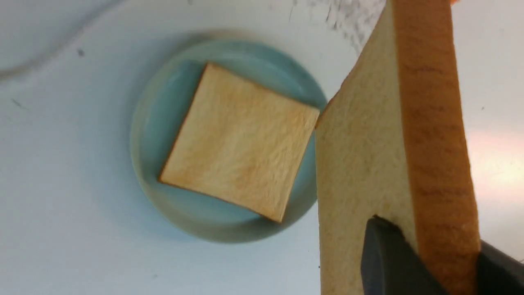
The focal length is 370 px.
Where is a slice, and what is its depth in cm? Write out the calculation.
Position in the image: (235, 159)
Edges: (184, 122), (300, 162)
Size in the image = sqrt((300 - 184)^2 + (162 - 122)^2) = 123 px
Physical size ≈ 10.4 cm
Depth = focal length * physical size / size in the image = 370 * 10.4 / 123 = 31.3 cm
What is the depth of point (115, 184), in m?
0.294
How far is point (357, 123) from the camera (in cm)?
14.1
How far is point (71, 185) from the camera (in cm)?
28.2
